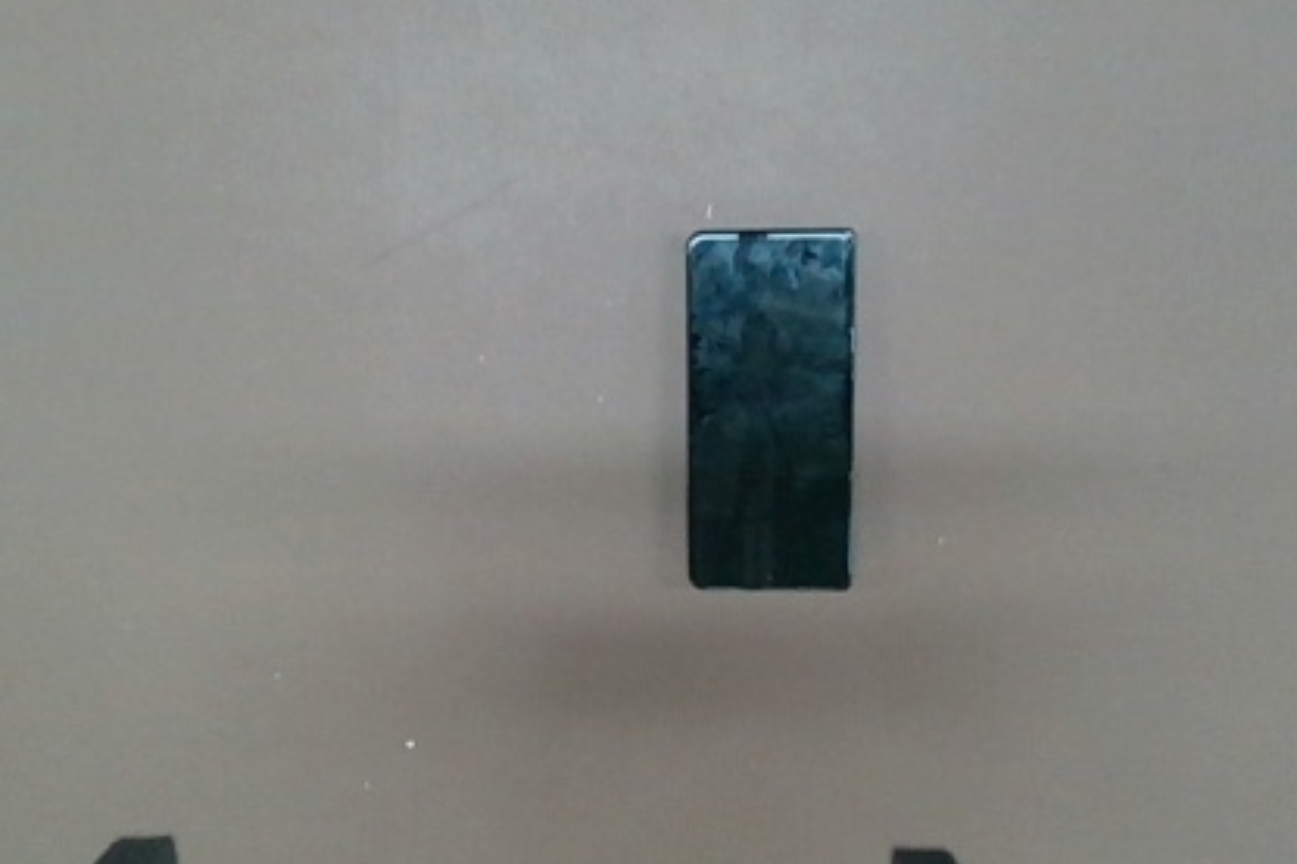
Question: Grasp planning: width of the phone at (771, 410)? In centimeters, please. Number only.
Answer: 7.1

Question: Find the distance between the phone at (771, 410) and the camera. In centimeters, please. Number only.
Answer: 52.3

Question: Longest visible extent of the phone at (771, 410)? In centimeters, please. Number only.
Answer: 15.4

